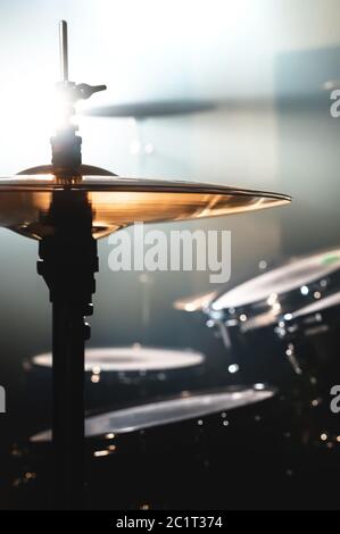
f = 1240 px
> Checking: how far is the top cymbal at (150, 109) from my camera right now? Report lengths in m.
Estimated at 3.742 m.
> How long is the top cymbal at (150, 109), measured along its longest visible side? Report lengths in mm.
My estimate is 410 mm.
